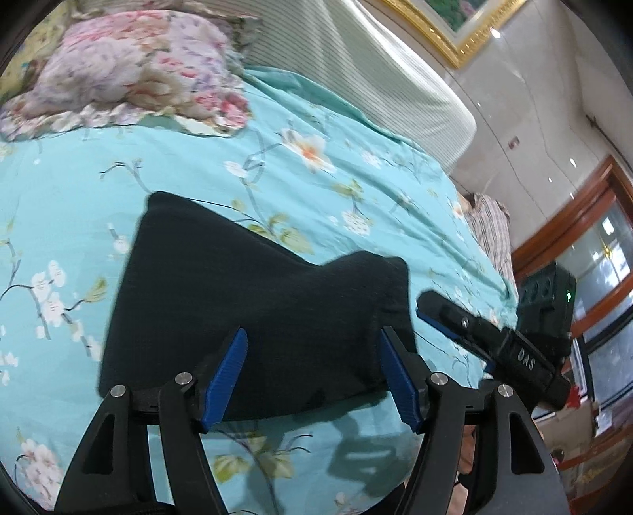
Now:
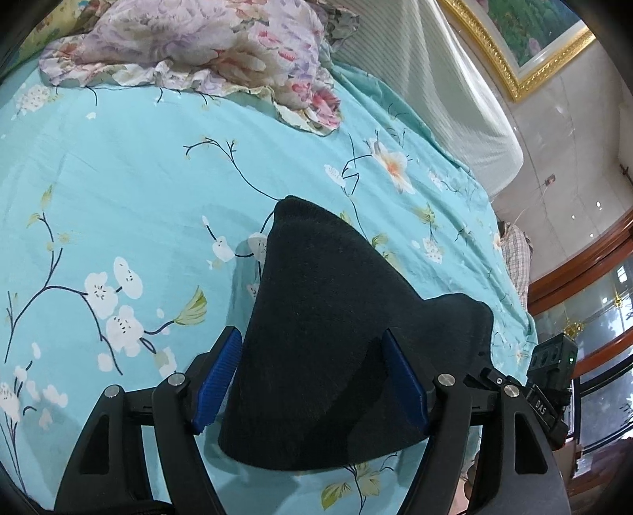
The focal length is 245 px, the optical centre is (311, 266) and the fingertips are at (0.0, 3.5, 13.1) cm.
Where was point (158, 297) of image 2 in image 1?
[74, 284]
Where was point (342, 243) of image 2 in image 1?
[197, 222]
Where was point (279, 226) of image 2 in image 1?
[144, 214]
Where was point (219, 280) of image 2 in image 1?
[115, 268]
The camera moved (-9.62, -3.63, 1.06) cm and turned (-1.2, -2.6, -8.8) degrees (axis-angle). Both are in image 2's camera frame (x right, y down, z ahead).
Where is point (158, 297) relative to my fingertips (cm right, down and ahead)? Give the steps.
Match in image 1: (74, 284)
Lens distortion: too large to triangulate
Depth by eye ≈ 12.6 cm
Right of the camera ≈ -9.2 cm
Down from the camera ≈ 1.9 cm
From the fingertips = (right, down, depth) - fingertips = (-9.2, 1.9, 12.6) - (0.0, 3.5, 13.1) = (-9.2, -1.6, -0.5) cm
Between the fingers? no
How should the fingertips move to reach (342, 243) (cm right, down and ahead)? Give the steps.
Match in image 1: (197, 222)
Lens distortion: too large to triangulate
Depth by eye ≈ 15.1 cm
Right of the camera = (x - centre x) · depth / focal length = (342 - 311) · 15.1 / 245 = 1.9 cm
Down from the camera = (y - centre y) · depth / focal length = (243 - 266) · 15.1 / 245 = -1.4 cm
From the fingertips = (right, down, depth) - fingertips = (1.9, -1.4, 15.1) - (0.0, 3.5, 13.1) = (1.9, -4.9, 2.0) cm
Between the fingers? no
